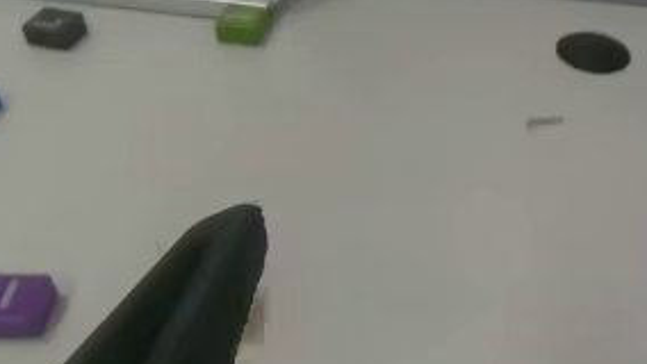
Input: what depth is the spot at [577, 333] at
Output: Approximately 0.364 meters
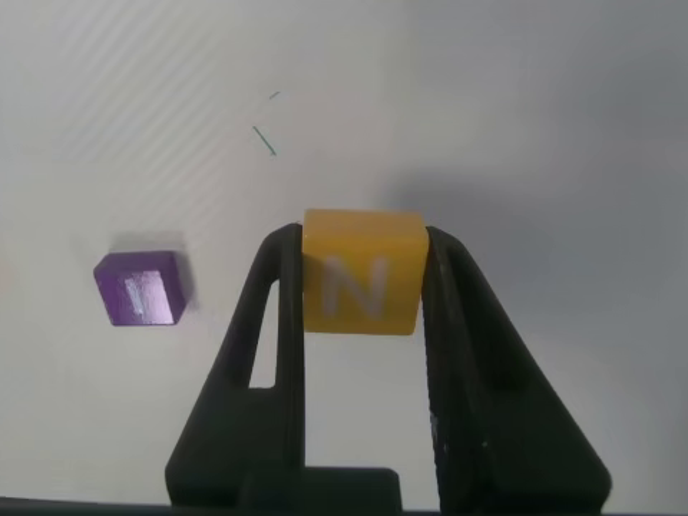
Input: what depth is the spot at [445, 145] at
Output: Approximately 0.176 meters
